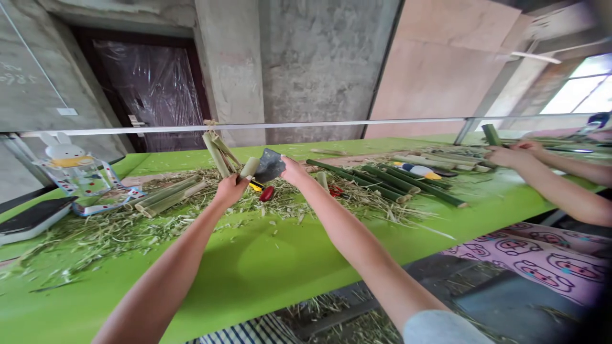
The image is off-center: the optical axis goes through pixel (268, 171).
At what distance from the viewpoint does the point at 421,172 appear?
60.0 centimetres

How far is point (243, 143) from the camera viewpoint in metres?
1.964

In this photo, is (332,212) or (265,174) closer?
(332,212)

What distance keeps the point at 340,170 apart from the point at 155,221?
26.46 inches

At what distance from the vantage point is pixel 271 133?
7.777 feet

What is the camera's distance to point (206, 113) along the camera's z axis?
1.866 m

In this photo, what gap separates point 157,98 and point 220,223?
2.139 metres

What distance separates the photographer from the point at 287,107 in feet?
7.426

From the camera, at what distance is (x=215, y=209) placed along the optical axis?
29.6cm

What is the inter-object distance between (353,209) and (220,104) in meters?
1.758

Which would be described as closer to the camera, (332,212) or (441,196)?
(332,212)

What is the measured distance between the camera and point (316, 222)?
35.5 cm

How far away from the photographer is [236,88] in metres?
1.501

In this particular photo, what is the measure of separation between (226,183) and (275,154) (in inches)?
7.29

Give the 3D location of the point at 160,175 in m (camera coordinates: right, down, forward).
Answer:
(-0.505, 0.026, 0.710)

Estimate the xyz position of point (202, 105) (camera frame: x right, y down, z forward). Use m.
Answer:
(-0.807, -1.059, 1.846)

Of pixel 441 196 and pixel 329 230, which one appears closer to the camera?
pixel 329 230

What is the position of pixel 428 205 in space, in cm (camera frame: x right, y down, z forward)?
(44.1, 12.4, 42.1)

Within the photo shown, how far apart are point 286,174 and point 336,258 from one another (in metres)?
0.252

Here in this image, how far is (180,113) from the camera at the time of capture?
6.082 feet

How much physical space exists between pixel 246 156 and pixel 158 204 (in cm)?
70.0
